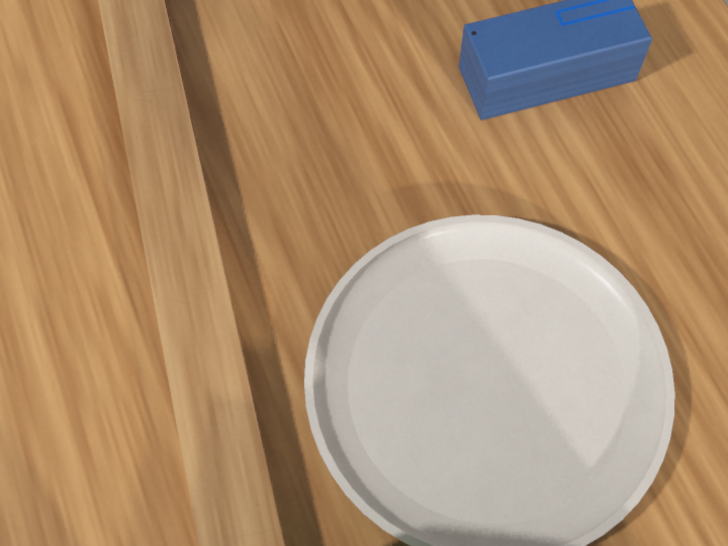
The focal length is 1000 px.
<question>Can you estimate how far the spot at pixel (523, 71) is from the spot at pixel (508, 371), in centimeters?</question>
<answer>11.7cm.</answer>
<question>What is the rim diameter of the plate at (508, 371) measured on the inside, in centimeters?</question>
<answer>12.4cm.</answer>
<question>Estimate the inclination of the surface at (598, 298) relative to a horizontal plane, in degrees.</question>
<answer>16 deg.</answer>
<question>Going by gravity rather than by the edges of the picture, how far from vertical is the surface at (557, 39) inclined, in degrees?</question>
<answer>90 deg.</answer>
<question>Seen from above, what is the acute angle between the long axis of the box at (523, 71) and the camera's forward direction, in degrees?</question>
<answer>74 deg.</answer>
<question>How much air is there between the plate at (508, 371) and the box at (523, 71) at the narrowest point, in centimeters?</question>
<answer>4.9cm.</answer>
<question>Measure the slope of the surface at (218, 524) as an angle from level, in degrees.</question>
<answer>0 deg.</answer>
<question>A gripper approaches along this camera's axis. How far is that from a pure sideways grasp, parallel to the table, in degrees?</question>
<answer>65 deg.</answer>
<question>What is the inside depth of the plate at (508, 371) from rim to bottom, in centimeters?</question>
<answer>0.7cm.</answer>
